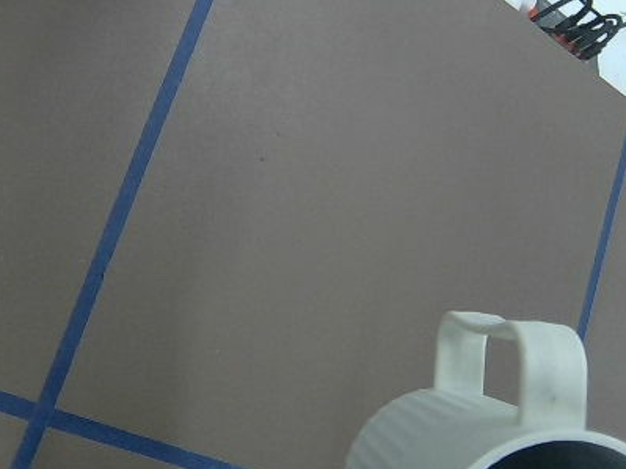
Under 0.26 m from the camera, the surface at (435, 85)? (yes/no)
No.
How do the surface at (518, 413) and the surface at (501, 287) compare, which is closer to the camera?
The surface at (518, 413).
What's the range from the camera to the surface at (463, 297)?
0.550 m.
How far from the camera would you say the surface at (485, 11) is?
0.575 m.
Is the surface at (623, 63) at less than 0.7 m from the camera? (yes/no)
No.
